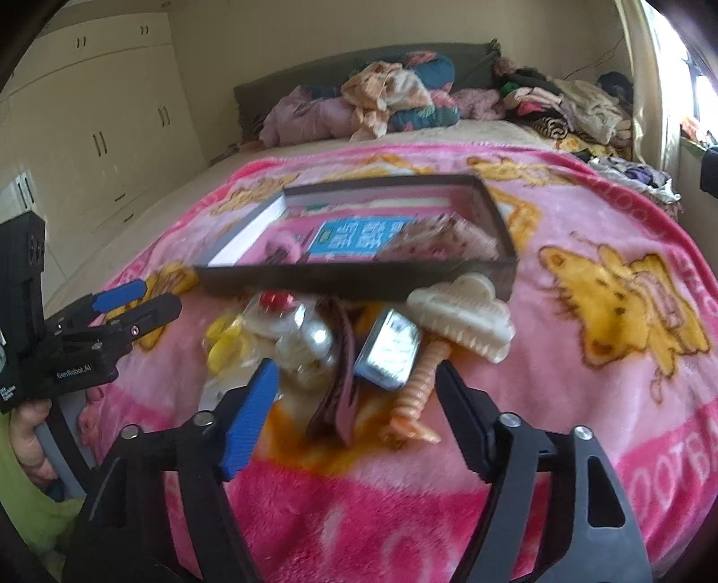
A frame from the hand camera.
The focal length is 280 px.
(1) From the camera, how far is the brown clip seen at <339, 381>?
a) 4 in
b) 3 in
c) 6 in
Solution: c) 6 in
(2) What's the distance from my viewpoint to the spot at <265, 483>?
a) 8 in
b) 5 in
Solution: b) 5 in
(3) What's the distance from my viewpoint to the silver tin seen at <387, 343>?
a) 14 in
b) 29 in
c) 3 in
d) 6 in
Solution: d) 6 in
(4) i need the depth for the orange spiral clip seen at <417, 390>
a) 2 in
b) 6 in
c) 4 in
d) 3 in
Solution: b) 6 in
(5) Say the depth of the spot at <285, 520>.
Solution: 4 in
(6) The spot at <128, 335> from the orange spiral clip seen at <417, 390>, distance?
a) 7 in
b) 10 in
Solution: a) 7 in
